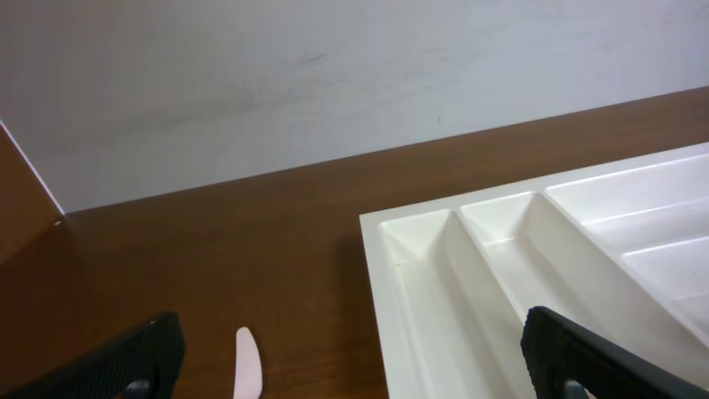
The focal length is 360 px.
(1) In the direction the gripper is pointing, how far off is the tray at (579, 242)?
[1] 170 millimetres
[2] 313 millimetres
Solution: 1
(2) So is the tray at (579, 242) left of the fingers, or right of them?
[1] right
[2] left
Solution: 1
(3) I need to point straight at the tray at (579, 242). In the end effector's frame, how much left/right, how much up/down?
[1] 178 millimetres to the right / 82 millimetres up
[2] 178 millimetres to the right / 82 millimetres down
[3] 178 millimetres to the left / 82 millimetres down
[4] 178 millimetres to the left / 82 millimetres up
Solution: 2
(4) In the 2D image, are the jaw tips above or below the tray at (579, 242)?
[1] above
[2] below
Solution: 2
